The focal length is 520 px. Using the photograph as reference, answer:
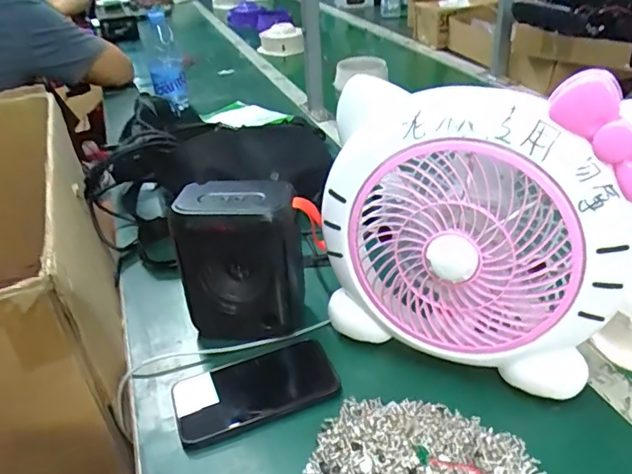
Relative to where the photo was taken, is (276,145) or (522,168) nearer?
(522,168)

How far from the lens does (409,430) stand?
0.434 m

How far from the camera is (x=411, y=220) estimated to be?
42.8cm

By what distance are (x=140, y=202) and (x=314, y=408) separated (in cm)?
45.4

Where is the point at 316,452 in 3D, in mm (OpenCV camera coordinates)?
(1, 176, 425)

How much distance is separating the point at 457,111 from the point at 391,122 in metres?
0.054

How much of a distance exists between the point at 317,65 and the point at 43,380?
2.408ft

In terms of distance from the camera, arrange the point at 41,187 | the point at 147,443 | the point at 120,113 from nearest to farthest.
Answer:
the point at 147,443
the point at 41,187
the point at 120,113

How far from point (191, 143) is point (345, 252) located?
0.292 metres

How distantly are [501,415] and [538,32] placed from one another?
796mm

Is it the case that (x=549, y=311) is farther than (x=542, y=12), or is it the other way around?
(x=542, y=12)

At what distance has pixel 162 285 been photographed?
23.85 inches

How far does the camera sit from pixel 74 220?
0.587 m

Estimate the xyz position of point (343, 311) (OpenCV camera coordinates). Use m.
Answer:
(0.027, 0.074, 0.514)

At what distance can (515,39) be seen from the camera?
1.026 metres

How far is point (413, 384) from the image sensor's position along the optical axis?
511mm

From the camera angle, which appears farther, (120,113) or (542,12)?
(120,113)

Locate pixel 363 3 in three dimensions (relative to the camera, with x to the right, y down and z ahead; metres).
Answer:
(0.150, -0.737, 1.640)

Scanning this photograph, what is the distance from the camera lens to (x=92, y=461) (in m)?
0.501

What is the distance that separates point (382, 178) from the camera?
1.409ft

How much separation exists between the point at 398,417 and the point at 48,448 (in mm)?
315

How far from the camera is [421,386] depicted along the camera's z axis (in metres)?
0.507

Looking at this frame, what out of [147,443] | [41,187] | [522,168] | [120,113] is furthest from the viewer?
[120,113]
